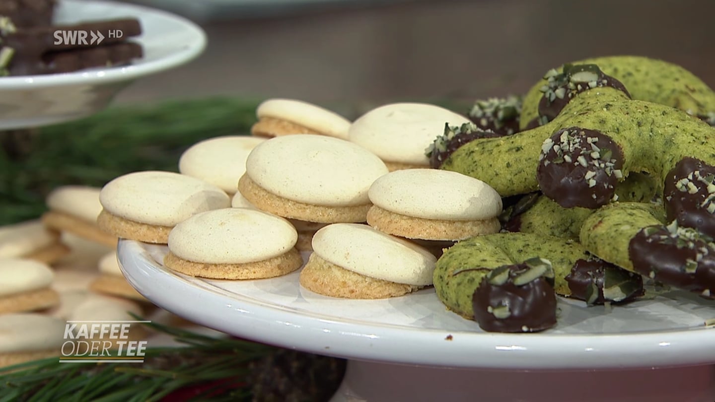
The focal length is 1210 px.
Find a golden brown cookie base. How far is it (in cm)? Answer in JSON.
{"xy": [237, 270], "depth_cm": 32.2}
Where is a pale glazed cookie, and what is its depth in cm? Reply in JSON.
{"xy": [311, 179], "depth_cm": 32.9}
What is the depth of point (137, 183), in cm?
35.7
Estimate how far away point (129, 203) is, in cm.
34.7
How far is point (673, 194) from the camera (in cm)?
29.4
